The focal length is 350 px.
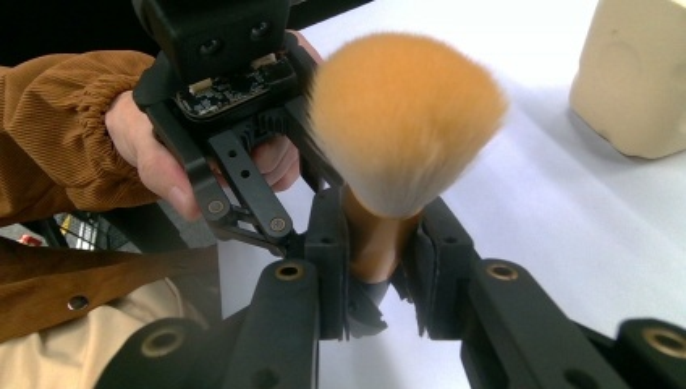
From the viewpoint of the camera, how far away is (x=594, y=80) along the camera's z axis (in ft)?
0.776

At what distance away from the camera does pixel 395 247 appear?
90 mm

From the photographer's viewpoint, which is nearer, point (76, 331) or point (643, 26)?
point (643, 26)

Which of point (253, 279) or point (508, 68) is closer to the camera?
point (253, 279)

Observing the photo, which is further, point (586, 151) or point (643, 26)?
point (586, 151)

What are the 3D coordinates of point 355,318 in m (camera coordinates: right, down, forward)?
(0.003, 0.032, 0.090)

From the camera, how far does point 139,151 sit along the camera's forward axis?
0.163 metres

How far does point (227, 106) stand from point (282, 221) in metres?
0.052

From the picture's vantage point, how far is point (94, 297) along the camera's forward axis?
316 mm

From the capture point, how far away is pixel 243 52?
0.469 ft

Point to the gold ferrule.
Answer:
[374,235]

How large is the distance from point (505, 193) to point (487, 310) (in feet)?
0.703

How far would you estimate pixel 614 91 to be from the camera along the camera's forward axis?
0.737 ft

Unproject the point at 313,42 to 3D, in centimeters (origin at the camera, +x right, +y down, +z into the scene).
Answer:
(-3.7, -18.8, 43.7)

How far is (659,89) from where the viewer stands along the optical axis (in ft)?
0.641

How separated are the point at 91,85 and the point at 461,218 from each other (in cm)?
26.5

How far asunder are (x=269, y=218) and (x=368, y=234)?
0.156 ft

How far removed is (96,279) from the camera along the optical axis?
1.070 ft
